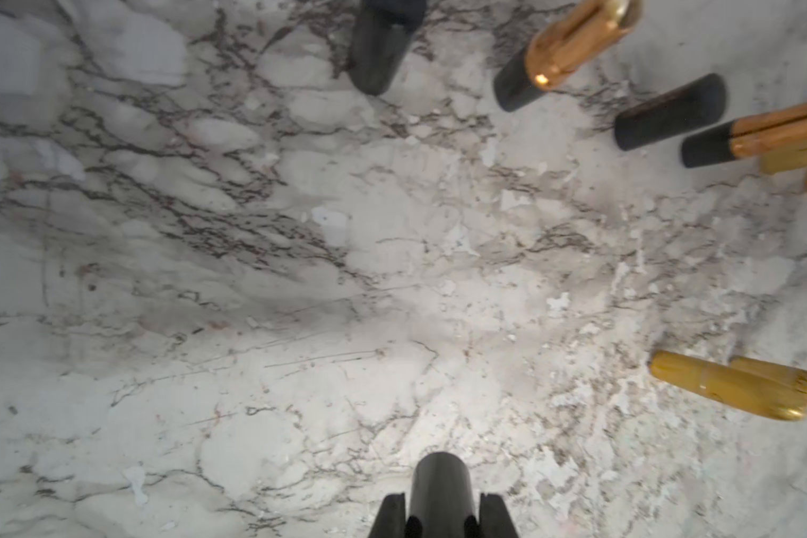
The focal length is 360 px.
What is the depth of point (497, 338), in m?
0.187
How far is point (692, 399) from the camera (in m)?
0.248
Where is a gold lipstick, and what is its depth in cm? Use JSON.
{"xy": [605, 17], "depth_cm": 11.4}
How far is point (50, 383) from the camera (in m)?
0.126
